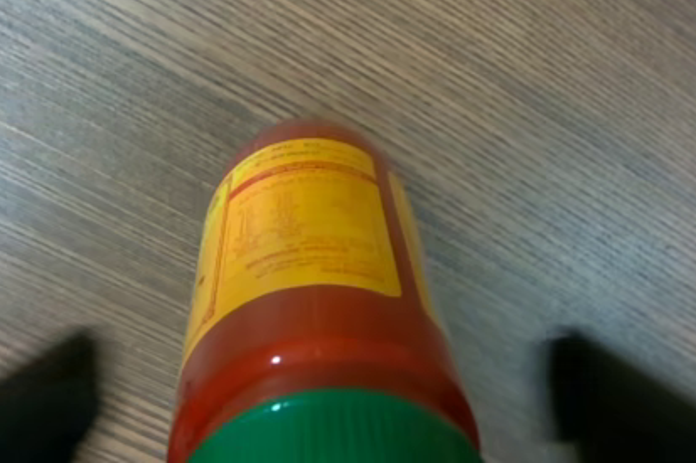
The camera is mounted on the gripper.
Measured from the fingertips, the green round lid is 1.5 cm away.
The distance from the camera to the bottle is 8.7 cm.
